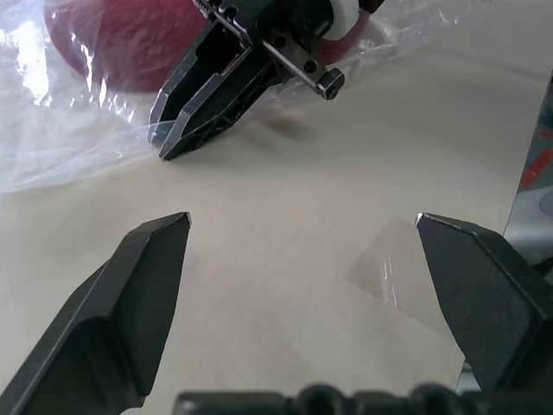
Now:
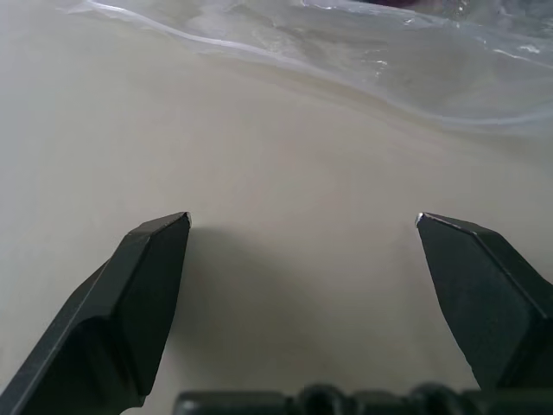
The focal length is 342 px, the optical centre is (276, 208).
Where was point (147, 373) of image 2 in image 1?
on the gripper
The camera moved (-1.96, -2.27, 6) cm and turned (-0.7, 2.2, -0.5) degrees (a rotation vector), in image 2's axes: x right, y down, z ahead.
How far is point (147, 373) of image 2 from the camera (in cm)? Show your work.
In image 1: it moves with the camera, so can't triangulate
Estimated depth ≈ 6.8 cm
